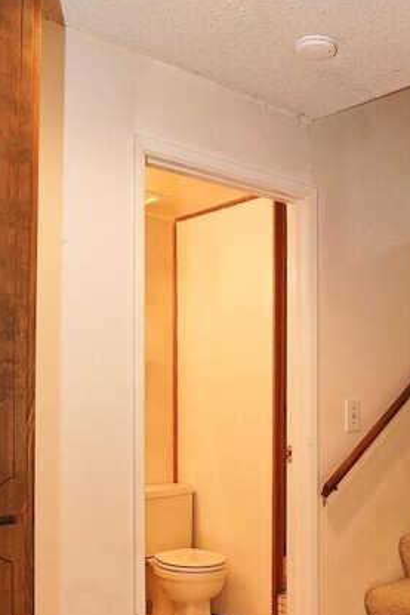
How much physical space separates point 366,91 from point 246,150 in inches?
19.4

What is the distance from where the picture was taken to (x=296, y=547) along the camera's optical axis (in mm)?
2997

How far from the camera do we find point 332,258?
10.5 feet

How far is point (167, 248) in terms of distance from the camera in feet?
15.8

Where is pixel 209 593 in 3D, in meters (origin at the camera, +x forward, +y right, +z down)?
(3.89, 0.02, 1.48)

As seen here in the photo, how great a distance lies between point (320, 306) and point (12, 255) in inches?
61.5

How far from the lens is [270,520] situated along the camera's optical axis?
3933mm

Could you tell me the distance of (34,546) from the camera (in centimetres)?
202

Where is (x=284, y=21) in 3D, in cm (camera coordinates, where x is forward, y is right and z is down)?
(239, 25, -84)

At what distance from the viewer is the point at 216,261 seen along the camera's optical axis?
4.47 metres

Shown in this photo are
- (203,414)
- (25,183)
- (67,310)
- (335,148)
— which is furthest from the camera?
(203,414)

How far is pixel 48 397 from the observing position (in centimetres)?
231

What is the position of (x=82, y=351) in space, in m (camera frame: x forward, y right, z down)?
(2.41, -0.37, 0.14)

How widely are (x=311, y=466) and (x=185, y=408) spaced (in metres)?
1.65

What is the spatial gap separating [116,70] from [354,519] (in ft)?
6.46

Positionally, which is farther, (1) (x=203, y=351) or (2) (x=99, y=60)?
(1) (x=203, y=351)

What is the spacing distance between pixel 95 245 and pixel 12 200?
0.61 meters

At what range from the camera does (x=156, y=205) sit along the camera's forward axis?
4.69m

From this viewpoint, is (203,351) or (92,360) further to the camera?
(203,351)

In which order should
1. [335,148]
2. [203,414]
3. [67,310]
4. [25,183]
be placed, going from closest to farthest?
1. [25,183]
2. [67,310]
3. [335,148]
4. [203,414]

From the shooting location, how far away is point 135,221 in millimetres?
2575

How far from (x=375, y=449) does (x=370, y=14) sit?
5.92ft

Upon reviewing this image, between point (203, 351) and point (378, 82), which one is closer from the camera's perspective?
point (378, 82)
